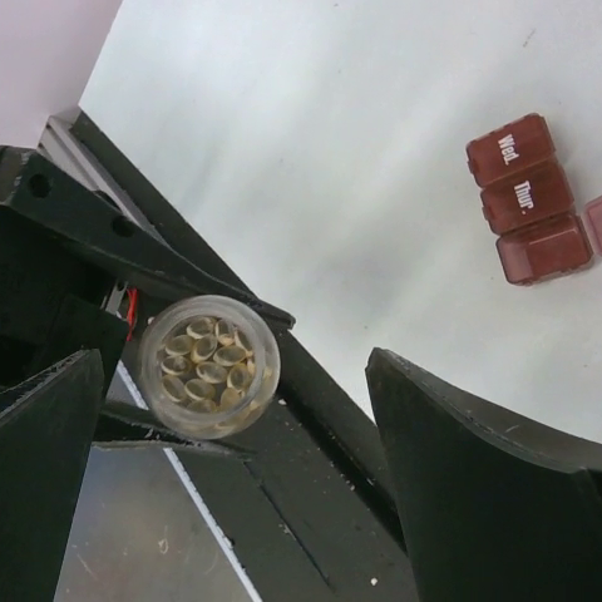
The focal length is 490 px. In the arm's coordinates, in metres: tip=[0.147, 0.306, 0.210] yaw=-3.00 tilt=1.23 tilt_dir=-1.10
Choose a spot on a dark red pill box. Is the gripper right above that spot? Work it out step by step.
Dark red pill box: at (521, 144)
Where the gripper would land: (269, 363)
Offset right in the picture ≈ 0.053 m
Offset up in the picture ≈ 0.121 m
Picture right, in the arm's axes = (cos(yaw), sin(yaw)) = (cos(-3.00), sin(-3.00)) = (-0.990, -0.141)
Picture up, in the arm's axes = (-sin(yaw), cos(yaw)) = (0.141, -0.990)
Move = offset right × picture right + offset up × picture up = 0.053 × (-0.990, -0.141) + 0.121 × (0.141, -0.990) = (-0.035, -0.127) m
Target = tip + move = (0.147, 0.306) + (-0.035, -0.127) = (0.112, 0.179) m
Distance to move = √((-0.035)² + (-0.127)²) = 0.132 m
Lined up (within 0.02 m)? 0.132 ≥ 0.02, so no
